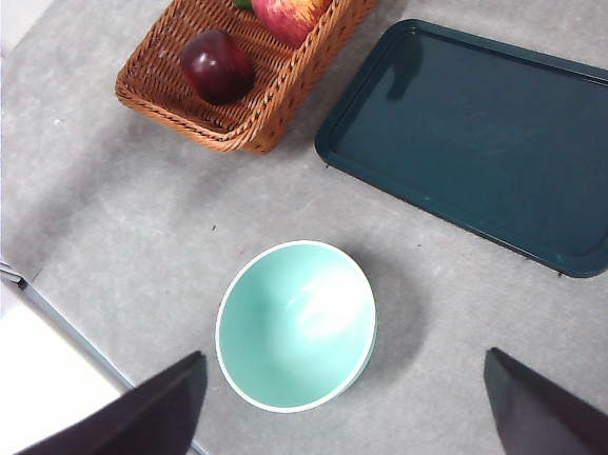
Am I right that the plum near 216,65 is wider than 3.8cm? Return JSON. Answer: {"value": true}
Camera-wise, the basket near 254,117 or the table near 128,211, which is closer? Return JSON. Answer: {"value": "basket"}
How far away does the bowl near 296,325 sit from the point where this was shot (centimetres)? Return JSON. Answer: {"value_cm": 38.7}
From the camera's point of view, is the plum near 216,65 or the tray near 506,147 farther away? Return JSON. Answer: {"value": "plum"}
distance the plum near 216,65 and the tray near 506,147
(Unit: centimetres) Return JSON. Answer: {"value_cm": 27.4}
